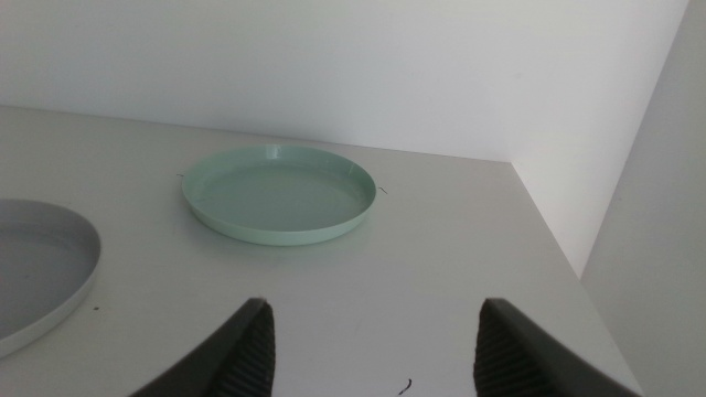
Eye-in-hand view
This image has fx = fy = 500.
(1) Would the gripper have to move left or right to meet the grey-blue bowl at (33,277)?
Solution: left
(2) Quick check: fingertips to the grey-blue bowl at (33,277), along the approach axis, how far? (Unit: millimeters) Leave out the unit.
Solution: 211
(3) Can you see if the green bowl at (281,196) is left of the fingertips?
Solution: yes
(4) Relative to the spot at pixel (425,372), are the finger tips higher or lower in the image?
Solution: higher
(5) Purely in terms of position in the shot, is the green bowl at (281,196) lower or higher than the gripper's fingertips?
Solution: higher
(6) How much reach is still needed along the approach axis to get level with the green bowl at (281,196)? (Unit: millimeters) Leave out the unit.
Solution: 364
